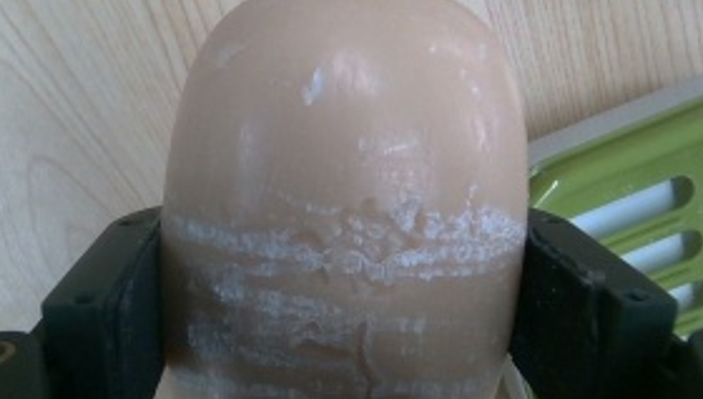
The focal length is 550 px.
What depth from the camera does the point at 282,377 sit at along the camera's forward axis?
6.8 cm

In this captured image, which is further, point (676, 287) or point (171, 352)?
point (676, 287)

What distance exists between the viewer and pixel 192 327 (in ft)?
0.235

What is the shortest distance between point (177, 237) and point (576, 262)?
0.054m

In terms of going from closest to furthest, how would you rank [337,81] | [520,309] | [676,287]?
[337,81] < [520,309] < [676,287]

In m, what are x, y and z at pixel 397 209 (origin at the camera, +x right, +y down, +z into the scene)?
(0.005, 0.001, 0.064)

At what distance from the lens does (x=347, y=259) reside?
0.210 feet

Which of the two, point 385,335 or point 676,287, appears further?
point 676,287

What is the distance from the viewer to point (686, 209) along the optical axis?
167mm

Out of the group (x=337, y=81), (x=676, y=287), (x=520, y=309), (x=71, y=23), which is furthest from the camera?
(x=676, y=287)

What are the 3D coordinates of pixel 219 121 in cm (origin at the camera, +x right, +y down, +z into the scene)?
(-1.6, -0.9, 6.3)

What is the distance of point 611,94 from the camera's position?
0.522ft

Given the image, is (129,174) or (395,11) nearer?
(395,11)

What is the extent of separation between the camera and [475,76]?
6.8 centimetres

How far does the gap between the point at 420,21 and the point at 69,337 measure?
56 millimetres

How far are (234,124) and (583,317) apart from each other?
51mm

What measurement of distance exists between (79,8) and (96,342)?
10.7cm

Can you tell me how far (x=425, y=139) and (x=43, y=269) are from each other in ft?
0.437

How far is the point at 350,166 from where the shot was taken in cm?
6.2

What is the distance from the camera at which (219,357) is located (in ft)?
0.227

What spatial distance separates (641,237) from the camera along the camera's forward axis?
0.167m

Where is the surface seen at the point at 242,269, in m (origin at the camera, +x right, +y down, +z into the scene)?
(-0.013, 0.009, 0.065)
